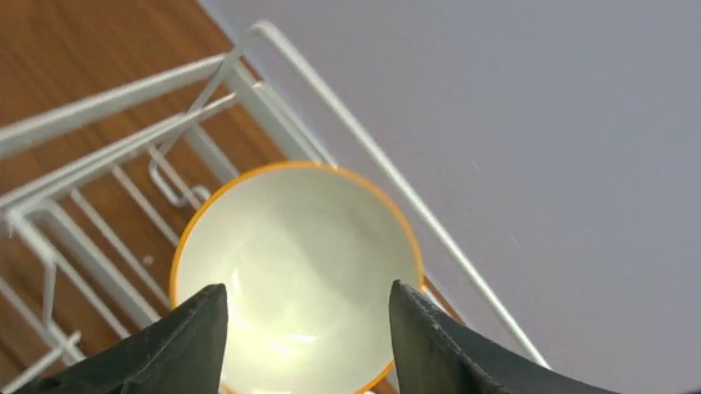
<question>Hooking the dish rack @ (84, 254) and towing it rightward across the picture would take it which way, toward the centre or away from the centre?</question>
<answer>toward the centre</answer>
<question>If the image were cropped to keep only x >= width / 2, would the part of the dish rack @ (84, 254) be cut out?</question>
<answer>yes</answer>
